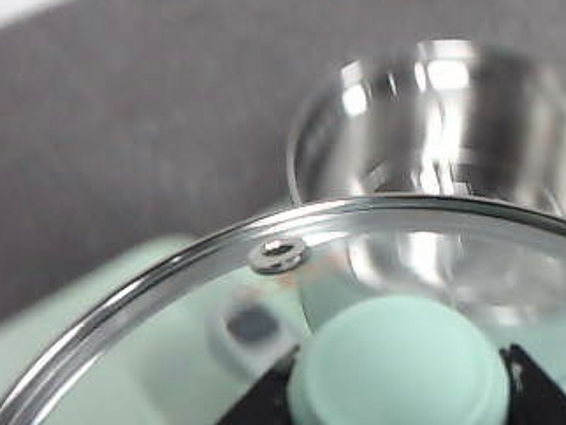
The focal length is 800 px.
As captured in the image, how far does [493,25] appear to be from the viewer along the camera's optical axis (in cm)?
60.5

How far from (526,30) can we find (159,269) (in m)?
0.50

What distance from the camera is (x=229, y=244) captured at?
182mm

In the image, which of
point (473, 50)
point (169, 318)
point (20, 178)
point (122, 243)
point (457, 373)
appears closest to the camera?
point (457, 373)

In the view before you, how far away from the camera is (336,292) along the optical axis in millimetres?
187

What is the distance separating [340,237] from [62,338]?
0.203 feet

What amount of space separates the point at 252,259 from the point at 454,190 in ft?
0.72

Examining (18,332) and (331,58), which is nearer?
(18,332)

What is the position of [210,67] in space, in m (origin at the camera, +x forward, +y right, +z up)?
(0.587, -0.052, 0.105)

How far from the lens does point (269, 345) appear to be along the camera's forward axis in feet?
0.60

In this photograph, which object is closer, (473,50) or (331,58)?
(473,50)

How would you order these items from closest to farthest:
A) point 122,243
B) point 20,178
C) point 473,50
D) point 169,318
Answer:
point 169,318 < point 473,50 < point 122,243 < point 20,178

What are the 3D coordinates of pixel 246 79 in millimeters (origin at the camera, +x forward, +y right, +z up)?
(577, -25, 95)

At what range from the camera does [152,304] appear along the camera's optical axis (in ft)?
0.58

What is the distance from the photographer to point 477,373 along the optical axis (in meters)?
0.10

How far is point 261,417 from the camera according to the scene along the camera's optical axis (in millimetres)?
101

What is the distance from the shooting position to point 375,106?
0.37 metres

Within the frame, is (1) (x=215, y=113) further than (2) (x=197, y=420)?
Yes

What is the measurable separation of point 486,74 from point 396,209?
213mm

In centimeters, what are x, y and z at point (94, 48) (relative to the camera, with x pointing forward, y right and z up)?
(60.6, -13.6, 12.0)

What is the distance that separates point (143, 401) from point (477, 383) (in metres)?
0.24

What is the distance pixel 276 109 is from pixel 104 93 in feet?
0.39

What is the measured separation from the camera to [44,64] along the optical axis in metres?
0.60
